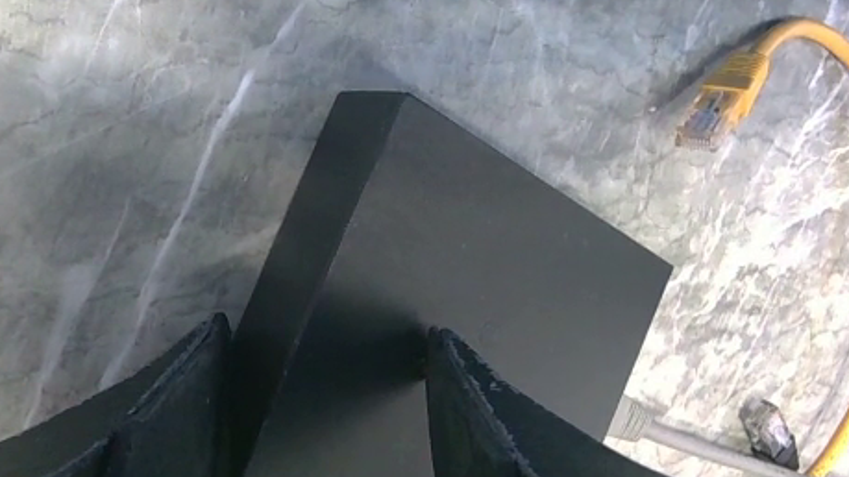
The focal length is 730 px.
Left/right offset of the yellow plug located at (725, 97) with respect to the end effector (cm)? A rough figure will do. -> right 11
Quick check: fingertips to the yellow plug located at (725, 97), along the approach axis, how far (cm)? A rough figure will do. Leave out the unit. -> 8
